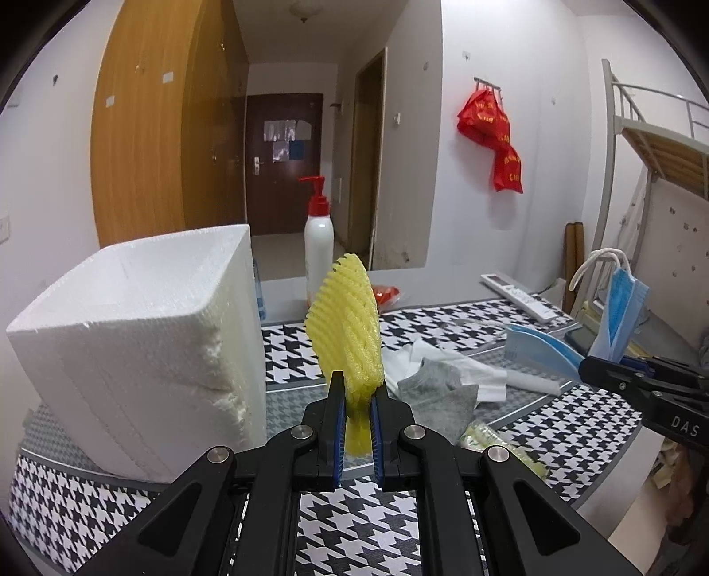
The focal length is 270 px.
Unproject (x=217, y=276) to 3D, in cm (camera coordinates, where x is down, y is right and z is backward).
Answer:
(-1.6, -7.1, -12.5)

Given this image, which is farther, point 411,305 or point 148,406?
point 411,305

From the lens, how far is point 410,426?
7.8cm

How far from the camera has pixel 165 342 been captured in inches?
3.78

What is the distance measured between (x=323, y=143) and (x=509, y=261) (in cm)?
289.4

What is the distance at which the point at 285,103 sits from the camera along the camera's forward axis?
277.8 centimetres

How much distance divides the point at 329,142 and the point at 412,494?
3899 mm

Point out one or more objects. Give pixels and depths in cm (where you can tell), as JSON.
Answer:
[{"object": "bench", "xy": [364, 528], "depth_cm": 14.9}, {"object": "yellow foam net sleeve", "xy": [350, 336]}, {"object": "grey sock", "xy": [438, 394], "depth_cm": 24.7}, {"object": "big white foam box", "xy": [146, 345], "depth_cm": 9.4}]

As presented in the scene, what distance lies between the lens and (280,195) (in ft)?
11.183

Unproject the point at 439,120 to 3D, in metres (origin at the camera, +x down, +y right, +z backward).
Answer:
(-0.952, 0.418, -1.096)

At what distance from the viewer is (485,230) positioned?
146.3cm

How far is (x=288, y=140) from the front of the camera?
3063 millimetres

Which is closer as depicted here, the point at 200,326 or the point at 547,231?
the point at 200,326

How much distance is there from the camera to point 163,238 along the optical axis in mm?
206

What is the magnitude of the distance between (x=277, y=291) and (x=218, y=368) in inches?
14.42

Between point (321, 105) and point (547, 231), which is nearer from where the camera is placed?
point (547, 231)

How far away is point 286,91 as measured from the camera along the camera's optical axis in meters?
2.700

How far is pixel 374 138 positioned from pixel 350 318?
2812mm
